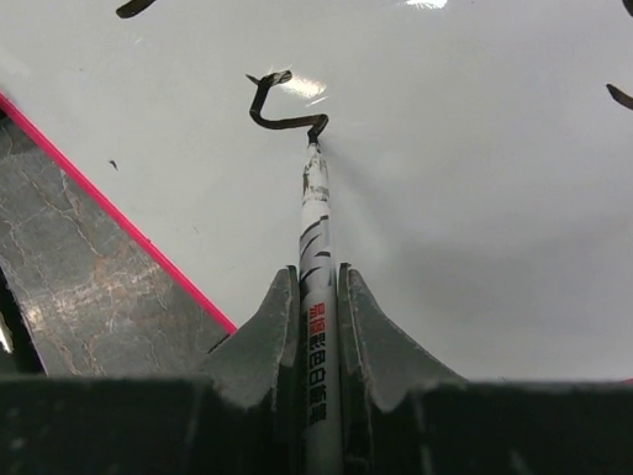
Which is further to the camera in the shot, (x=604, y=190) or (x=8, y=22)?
(x=8, y=22)

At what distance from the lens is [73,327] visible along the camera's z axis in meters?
0.266

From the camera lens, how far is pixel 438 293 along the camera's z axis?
20.0 cm

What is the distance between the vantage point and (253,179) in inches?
7.92

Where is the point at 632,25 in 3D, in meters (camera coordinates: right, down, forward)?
(0.079, -0.053, 0.129)

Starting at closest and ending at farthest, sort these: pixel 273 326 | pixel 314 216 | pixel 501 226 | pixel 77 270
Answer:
pixel 273 326
pixel 314 216
pixel 501 226
pixel 77 270

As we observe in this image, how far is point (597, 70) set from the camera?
0.138 metres

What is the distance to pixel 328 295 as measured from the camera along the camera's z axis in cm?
11.9

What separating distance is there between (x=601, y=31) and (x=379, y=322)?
9.7 cm

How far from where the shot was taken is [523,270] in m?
0.181

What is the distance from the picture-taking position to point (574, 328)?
0.187 m

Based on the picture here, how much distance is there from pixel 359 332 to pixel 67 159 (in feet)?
0.604

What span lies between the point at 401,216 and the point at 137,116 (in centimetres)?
10.7

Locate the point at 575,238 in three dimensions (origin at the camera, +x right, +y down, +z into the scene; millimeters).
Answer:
(83, 0, 168)

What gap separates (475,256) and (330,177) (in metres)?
0.058

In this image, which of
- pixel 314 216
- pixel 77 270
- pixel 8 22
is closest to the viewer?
pixel 314 216

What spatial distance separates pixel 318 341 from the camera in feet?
0.314

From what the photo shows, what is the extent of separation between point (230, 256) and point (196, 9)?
101 mm

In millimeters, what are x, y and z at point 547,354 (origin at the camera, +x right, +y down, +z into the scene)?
(86, 44, 198)

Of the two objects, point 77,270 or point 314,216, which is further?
point 77,270

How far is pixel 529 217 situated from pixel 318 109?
0.077m

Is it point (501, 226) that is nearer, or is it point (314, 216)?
point (314, 216)

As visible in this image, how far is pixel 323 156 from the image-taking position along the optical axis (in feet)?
0.603
